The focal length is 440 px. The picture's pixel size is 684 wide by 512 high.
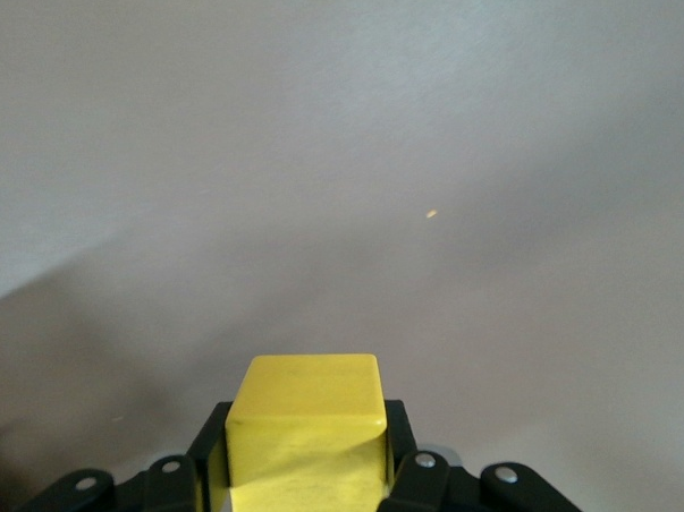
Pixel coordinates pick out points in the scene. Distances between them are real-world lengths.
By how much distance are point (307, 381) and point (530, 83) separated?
276mm

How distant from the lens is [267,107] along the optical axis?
31.4 cm

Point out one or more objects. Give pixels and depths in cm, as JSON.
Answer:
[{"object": "block", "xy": [304, 424], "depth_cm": 13.3}]

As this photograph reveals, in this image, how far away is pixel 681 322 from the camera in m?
0.358

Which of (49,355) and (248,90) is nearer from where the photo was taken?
(248,90)

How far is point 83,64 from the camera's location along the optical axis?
304 mm

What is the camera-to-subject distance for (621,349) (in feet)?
1.184

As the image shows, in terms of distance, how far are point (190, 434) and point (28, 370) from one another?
0.456ft

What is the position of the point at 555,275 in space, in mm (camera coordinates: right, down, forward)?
(169, 16, 347)

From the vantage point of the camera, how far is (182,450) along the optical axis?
368 mm

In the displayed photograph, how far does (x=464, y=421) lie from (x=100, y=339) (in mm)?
307

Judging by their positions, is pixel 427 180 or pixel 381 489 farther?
pixel 427 180

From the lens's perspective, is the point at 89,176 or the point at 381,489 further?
the point at 89,176

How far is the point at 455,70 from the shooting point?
0.314m

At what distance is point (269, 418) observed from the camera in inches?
5.27

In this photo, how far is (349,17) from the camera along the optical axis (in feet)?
0.998

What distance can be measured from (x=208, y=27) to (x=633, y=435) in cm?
47.4

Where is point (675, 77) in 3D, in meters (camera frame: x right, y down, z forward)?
(0.241, -0.129, 0.318)
